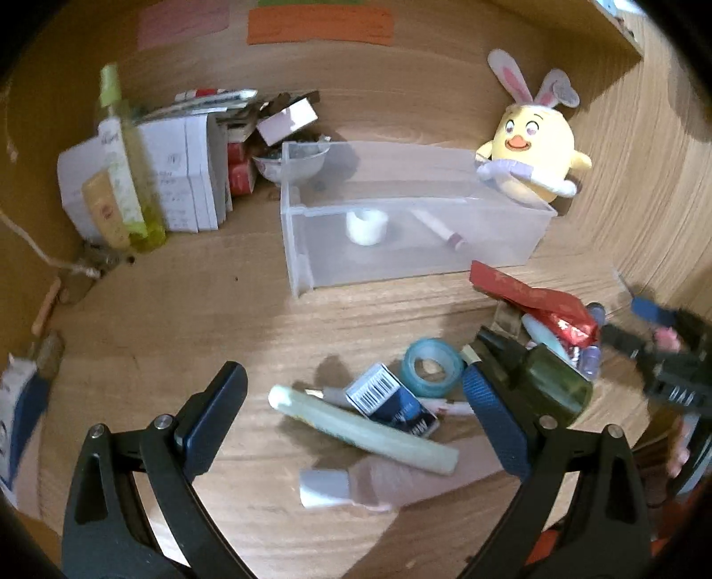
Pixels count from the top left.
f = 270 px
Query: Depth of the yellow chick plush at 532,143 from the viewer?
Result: Roughly 304 millimetres.
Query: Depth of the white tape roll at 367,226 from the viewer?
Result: Roughly 185 millimetres.
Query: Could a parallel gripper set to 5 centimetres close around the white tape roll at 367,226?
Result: Yes.
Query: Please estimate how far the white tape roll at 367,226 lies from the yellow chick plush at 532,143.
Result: roughly 332 millimetres
